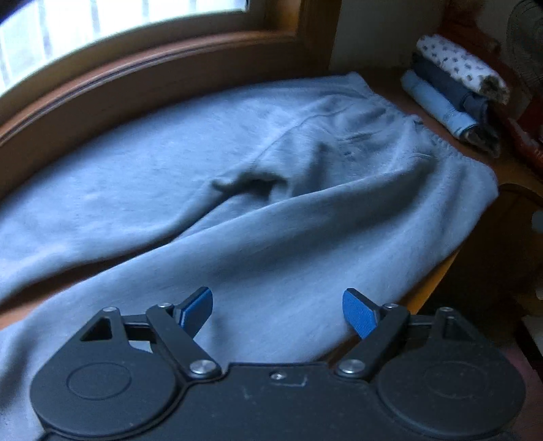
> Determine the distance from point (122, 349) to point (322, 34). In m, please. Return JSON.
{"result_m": 0.564}
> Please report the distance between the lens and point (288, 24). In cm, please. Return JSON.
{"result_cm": 36.7}
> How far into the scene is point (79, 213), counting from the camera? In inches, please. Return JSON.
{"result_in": 8.4}
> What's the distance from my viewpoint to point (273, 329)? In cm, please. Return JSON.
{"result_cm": 16.5}
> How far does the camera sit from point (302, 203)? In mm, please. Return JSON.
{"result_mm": 196}
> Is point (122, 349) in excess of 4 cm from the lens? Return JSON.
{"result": true}
